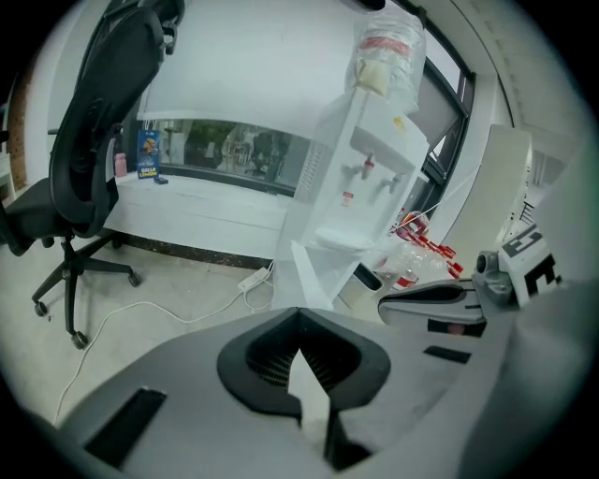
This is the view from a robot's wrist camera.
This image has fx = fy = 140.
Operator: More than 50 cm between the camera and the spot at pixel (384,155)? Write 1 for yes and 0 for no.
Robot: 0
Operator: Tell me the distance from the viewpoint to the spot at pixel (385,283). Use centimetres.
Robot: 102.2 cm
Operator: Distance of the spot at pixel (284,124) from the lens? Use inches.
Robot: 28.0 in
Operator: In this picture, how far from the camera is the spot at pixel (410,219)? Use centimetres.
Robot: 101.6 cm
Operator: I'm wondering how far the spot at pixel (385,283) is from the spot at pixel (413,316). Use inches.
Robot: 44.7 in
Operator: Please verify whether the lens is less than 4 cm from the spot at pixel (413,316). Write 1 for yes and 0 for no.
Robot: 0
